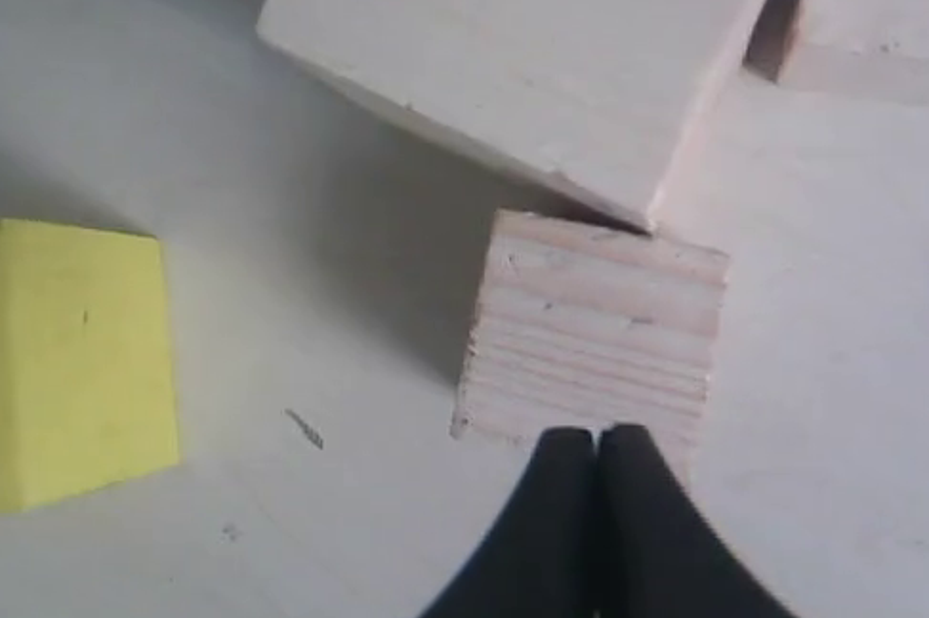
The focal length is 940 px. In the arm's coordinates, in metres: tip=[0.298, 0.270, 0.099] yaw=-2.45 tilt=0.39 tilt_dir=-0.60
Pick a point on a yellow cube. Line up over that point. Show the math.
Yellow cube: at (77, 397)
Spot straight below the gripper: (625, 409)
Offset right in the picture ≈ -0.123 m
Offset up in the picture ≈ -0.003 m
Picture right, in the arm's axes = (cos(yaw), sin(yaw)) = (cos(-2.45), sin(-2.45)) = (-0.770, -0.638)
Picture up, in the arm's axes = (-sin(yaw), cos(yaw)) = (0.638, -0.770)
Move = offset right · picture right + offset up · picture up = -0.123 · (-0.770, -0.638) + (-0.003) · (0.638, -0.770) = (0.093, 0.081) m
New position = tip + move = (0.298, 0.270) + (0.093, 0.081) = (0.391, 0.351) m
Length of the move = √(0.093² + 0.081²) = 0.123 m
Already lined up (within 0.02 m)? 0.123 ≥ 0.02, so no
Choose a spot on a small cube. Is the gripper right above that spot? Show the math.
Small cube: at (598, 319)
Spot straight below the gripper: (625, 409)
Offset right in the picture ≈ -0.006 m
Offset up in the picture ≈ 0.018 m
Picture right, in the arm's axes = (cos(yaw), sin(yaw)) = (cos(-2.45), sin(-2.45)) = (-0.770, -0.638)
Picture up, in the arm's axes = (-sin(yaw), cos(yaw)) = (0.638, -0.770)
Move = offset right · picture right + offset up · picture up = -0.006 · (-0.770, -0.638) + 0.018 · (0.638, -0.770) = (0.016, -0.010) m
New position = tip + move = (0.298, 0.270) + (0.016, -0.010) = (0.314, 0.260) m
Length of the move = √(0.016² + (-0.010)²) = 0.019 m
Lined up (within 0.02 m)? 0.019 < 0.02, so yes
